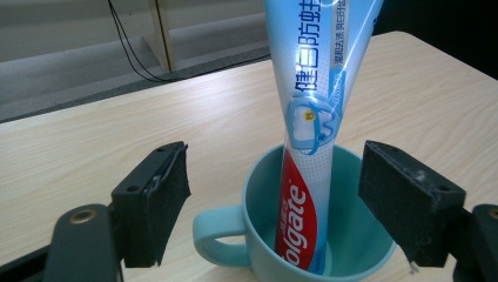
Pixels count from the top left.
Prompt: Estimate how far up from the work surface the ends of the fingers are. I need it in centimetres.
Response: 13.7 centimeters

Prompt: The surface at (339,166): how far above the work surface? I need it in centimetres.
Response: 8.8 centimeters

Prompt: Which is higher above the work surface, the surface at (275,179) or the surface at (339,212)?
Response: the surface at (275,179)

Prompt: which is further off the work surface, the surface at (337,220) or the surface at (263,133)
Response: the surface at (337,220)

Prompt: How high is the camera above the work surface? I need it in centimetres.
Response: 22.7 centimeters

